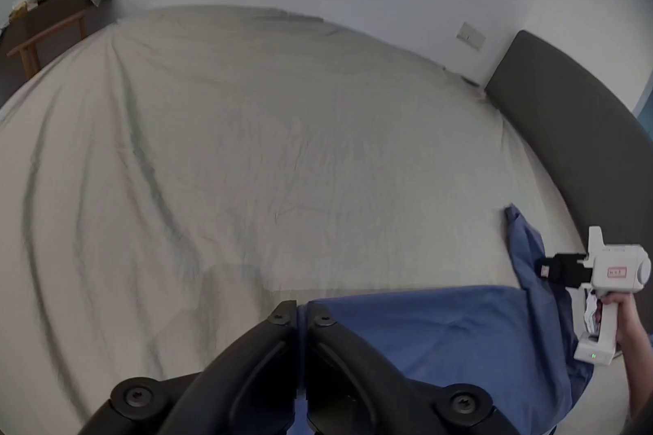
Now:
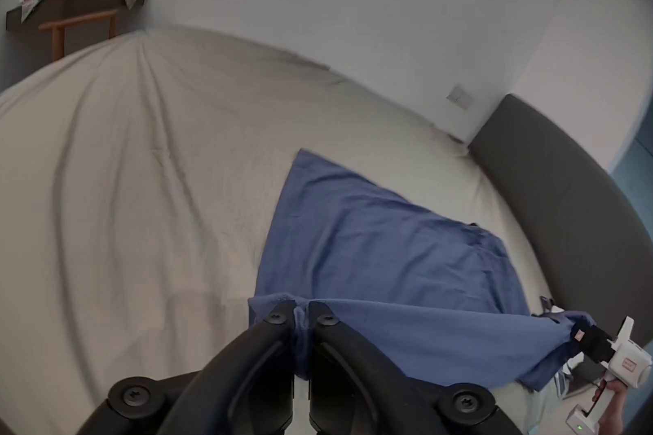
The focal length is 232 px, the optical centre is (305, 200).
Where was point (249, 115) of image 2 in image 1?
[230, 83]
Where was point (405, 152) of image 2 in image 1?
[419, 100]
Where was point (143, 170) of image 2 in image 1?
[109, 174]
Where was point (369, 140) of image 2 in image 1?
[376, 90]
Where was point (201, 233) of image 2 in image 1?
[176, 240]
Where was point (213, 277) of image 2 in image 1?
[195, 296]
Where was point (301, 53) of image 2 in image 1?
[288, 10]
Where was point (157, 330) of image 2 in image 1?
[142, 366]
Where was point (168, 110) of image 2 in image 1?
[136, 98]
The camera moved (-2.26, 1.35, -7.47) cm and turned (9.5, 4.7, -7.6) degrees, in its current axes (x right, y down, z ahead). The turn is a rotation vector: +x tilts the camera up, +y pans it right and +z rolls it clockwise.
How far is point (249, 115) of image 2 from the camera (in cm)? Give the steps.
Same point in image 1: (230, 83)
Lens distortion: too large to triangulate
Depth by eye ~ 47.4 cm
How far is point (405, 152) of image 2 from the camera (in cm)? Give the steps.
Same point in image 1: (419, 100)
Lens distortion: too large to triangulate
Depth by eye ~ 68.0 cm
